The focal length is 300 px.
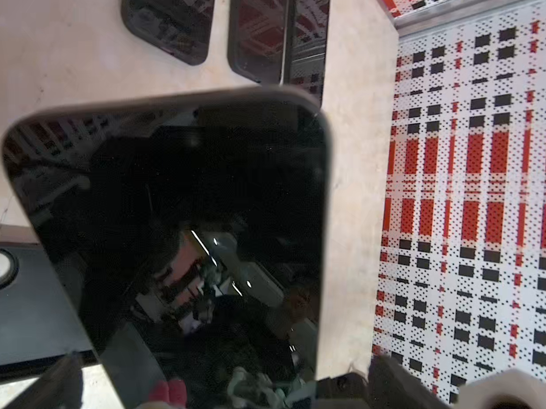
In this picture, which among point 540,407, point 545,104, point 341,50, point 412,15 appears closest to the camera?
point 540,407

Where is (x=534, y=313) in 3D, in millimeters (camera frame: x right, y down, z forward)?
(409, 163, 550)

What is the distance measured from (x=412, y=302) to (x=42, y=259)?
65.7 centimetres

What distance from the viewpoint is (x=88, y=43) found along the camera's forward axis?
0.18 meters

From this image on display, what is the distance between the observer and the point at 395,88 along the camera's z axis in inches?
27.42

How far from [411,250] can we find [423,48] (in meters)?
0.39

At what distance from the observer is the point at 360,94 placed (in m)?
0.51

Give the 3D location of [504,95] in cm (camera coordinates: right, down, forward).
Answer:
(39.3, -17.7, 58.9)

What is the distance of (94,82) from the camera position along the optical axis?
182 mm

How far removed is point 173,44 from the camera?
8.70 inches

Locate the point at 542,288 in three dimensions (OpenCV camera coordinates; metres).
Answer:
(0.418, 0.125, 0.547)

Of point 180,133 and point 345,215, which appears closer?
point 180,133

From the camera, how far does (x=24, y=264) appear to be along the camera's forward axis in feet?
0.51

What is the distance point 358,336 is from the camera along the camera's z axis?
0.56 m

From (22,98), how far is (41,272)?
0.10m

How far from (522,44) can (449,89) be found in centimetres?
11.1

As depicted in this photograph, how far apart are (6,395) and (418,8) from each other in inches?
31.28

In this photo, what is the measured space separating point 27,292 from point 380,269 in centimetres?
65.4

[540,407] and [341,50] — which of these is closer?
[540,407]

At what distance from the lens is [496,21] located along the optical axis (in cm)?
60.1

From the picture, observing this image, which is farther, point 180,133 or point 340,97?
point 340,97

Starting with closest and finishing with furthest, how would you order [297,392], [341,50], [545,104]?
[297,392] → [341,50] → [545,104]

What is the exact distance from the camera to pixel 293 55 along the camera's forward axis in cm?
34.2
